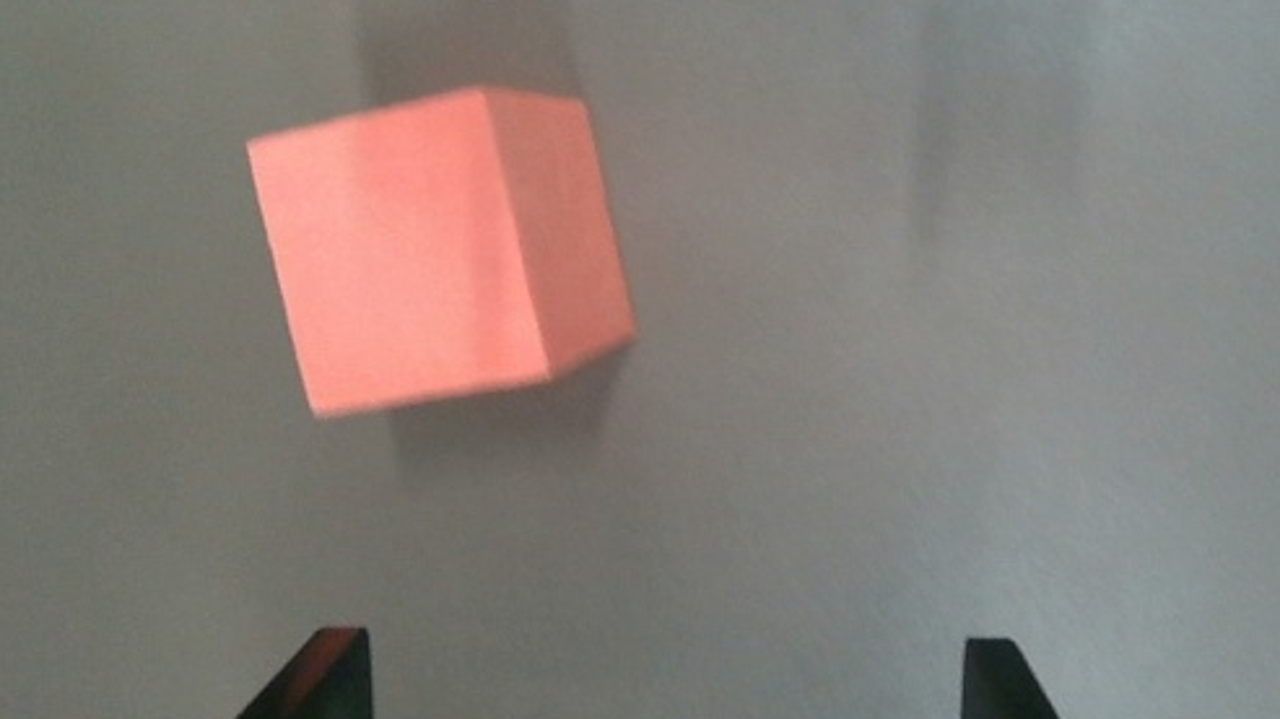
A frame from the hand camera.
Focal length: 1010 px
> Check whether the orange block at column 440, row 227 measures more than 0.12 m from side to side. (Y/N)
N
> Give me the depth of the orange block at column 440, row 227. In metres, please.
The orange block at column 440, row 227 is at a depth of 0.214 m.
